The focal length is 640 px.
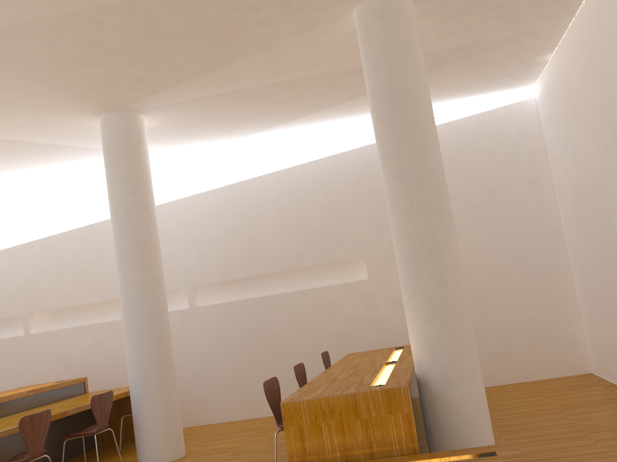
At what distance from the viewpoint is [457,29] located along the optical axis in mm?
5151

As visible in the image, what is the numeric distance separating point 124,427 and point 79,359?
123 cm

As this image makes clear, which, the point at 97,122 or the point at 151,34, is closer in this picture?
the point at 151,34

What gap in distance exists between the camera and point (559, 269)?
701cm

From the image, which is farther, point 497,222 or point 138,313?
point 497,222

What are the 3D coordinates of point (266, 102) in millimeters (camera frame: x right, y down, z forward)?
(-417, -1282, 6382)

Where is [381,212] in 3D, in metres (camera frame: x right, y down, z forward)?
(0.85, -0.21, 7.44)

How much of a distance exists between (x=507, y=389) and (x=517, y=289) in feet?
3.67

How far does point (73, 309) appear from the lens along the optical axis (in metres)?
8.29

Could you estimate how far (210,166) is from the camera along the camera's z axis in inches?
316

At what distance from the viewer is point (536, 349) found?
22.9 feet

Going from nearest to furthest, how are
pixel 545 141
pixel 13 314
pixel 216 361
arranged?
pixel 545 141 → pixel 216 361 → pixel 13 314

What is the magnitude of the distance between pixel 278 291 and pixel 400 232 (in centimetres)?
378

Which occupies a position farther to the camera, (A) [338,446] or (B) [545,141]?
(B) [545,141]

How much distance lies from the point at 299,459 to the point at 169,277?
451 centimetres

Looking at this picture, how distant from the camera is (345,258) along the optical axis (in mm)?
7473

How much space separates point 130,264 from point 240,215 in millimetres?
2073

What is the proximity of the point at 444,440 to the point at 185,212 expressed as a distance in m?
4.80

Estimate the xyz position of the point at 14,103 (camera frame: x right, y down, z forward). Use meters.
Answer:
(-2.59, -1.13, 5.69)

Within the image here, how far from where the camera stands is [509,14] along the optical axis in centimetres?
499

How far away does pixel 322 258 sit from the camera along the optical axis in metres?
7.52

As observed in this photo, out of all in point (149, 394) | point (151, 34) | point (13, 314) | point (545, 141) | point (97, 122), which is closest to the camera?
point (151, 34)

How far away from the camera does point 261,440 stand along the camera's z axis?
6017 mm
